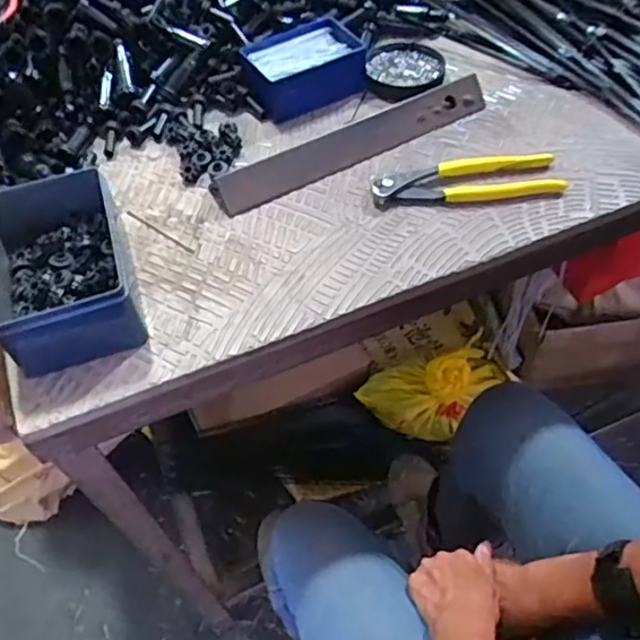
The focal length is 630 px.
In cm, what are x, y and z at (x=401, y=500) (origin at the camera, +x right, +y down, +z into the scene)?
(13.4, 29.5, 103.6)

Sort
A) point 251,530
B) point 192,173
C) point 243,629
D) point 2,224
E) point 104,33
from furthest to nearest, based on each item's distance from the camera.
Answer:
point 251,530
point 243,629
point 104,33
point 192,173
point 2,224

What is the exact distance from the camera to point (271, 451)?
3.816 ft

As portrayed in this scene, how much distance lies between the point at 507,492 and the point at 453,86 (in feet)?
1.323

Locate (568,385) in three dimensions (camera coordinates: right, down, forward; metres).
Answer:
(0.512, 0.134, 1.306)

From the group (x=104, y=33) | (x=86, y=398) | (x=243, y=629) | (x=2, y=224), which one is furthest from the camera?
(x=243, y=629)

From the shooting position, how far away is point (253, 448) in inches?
45.54

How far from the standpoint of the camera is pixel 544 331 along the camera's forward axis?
115.5 cm

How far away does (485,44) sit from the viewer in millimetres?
721

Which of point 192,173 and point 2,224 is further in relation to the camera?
point 192,173

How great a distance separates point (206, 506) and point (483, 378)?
593mm

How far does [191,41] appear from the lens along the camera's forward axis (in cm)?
68.7

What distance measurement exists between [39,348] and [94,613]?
84.0 cm

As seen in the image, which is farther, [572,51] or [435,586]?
[572,51]

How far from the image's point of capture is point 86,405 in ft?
1.477

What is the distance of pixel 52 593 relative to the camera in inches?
44.85

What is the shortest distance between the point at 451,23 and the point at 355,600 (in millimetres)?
644

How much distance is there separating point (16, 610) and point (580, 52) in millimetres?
1227

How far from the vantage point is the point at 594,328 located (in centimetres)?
114.6

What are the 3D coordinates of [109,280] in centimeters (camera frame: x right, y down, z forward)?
(-15.6, -2.9, 46.8)

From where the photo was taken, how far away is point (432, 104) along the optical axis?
2.038ft

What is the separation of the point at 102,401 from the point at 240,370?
10.5 centimetres

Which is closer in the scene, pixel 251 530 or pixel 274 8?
pixel 274 8
